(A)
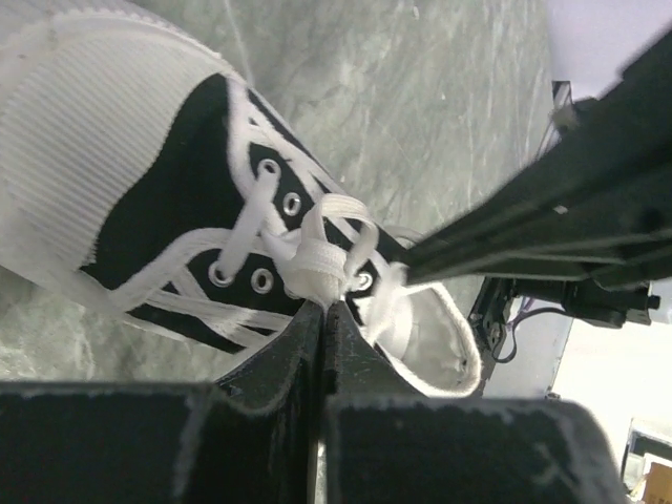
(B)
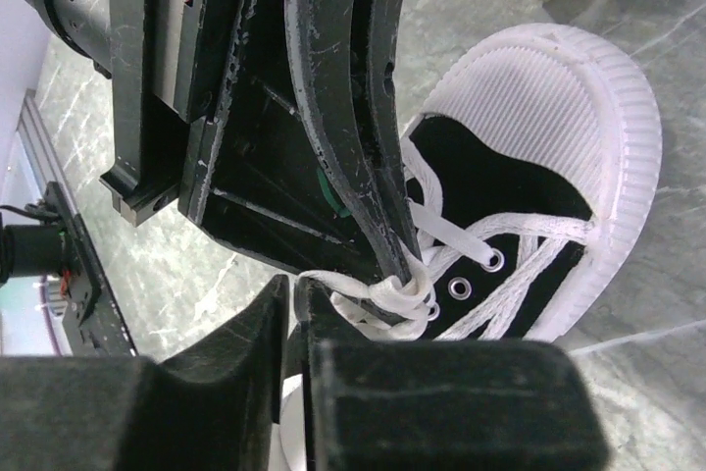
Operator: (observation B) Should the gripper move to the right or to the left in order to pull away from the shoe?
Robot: left
